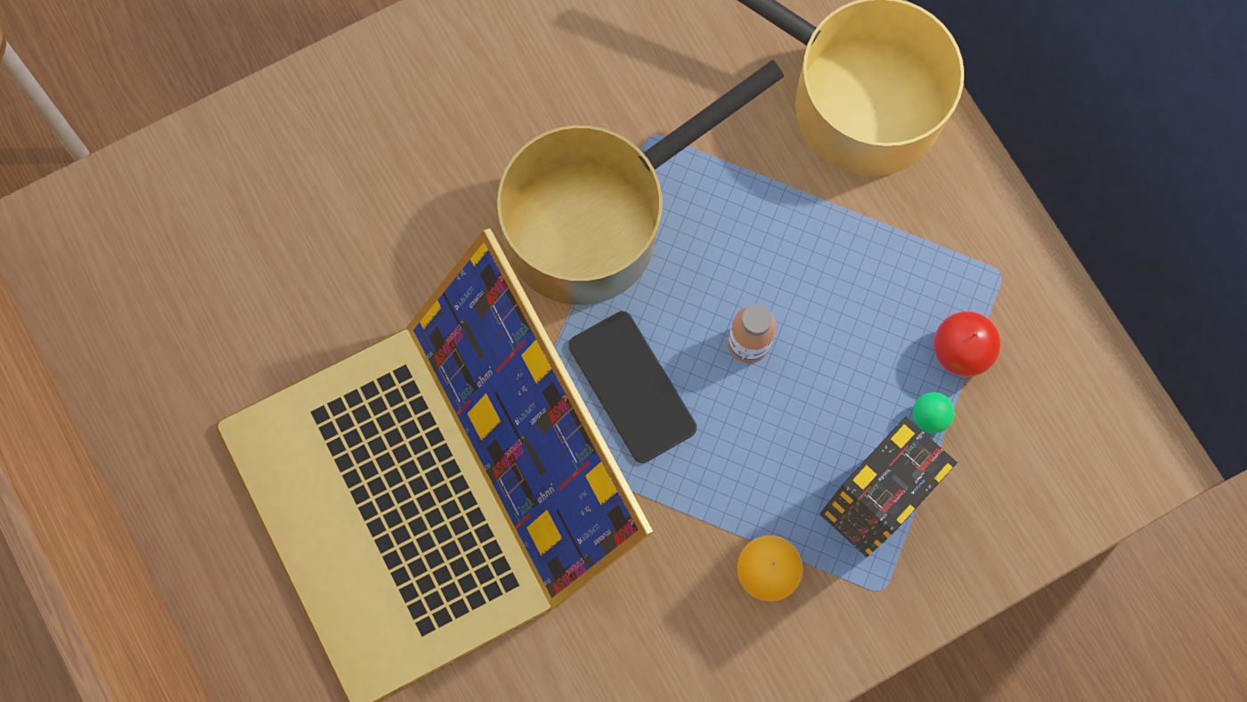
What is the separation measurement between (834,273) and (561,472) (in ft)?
1.31

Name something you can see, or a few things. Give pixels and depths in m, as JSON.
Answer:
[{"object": "pot", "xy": [872, 82], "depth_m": 1.921}, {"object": "ball", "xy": [933, 412], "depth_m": 1.784}]

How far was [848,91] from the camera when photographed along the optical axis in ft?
6.29

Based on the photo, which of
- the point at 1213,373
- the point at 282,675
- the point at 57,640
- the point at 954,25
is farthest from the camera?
the point at 954,25

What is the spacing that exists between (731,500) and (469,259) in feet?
1.22

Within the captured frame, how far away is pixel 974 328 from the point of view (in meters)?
1.79

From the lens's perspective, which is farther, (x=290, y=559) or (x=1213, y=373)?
(x=1213, y=373)

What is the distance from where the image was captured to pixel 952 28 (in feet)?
7.78

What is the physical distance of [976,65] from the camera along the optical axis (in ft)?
7.74

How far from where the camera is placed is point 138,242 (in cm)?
185.8

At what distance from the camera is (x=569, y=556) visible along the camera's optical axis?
170.4 cm

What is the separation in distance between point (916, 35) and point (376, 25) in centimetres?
59.9

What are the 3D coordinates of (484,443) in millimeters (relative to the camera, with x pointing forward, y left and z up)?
(1768, 142, -94)

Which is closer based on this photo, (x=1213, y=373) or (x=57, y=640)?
(x=57, y=640)

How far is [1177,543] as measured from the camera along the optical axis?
2746 millimetres

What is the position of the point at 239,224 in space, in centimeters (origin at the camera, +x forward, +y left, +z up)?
(186.6, 41.5, 13.7)

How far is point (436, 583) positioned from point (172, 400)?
343 millimetres

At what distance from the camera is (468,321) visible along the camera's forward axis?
173.2 centimetres
